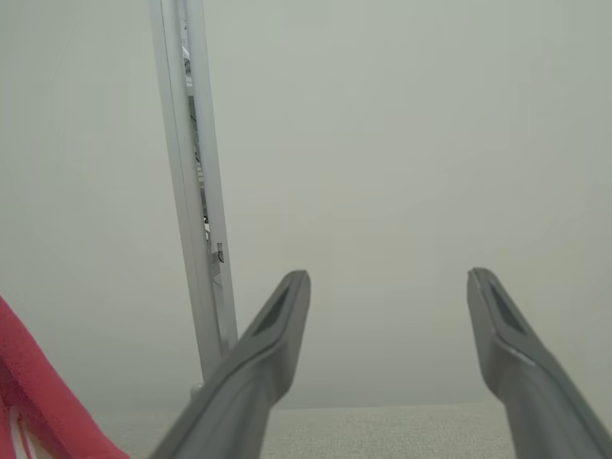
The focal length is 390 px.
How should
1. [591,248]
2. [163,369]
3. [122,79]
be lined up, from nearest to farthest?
[591,248]
[122,79]
[163,369]

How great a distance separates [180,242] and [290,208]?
19.1 centimetres

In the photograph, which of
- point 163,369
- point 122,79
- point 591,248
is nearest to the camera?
point 591,248

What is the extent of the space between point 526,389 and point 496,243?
59.2 centimetres

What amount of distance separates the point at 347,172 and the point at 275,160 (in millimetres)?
114

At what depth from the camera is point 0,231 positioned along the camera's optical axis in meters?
0.743

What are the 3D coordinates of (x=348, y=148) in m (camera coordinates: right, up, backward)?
(0.067, 0.127, -0.618)

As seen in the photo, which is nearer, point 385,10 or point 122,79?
point 385,10

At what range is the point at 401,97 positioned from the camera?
58.6 cm

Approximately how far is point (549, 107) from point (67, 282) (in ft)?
2.748

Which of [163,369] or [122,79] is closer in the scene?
[122,79]

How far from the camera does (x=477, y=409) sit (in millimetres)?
404

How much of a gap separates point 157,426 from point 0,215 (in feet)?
1.682

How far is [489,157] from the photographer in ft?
1.877

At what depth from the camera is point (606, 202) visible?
54.1cm

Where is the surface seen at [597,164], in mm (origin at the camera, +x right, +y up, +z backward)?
(447, 104, -535)

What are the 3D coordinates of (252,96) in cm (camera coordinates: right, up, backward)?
(-8.0, 20.4, -63.5)

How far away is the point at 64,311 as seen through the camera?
752 mm

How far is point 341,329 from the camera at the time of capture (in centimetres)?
67.7

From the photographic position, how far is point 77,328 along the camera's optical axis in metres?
0.754

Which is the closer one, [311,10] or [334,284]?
[311,10]

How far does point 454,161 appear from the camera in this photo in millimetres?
585

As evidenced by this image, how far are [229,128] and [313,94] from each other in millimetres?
143
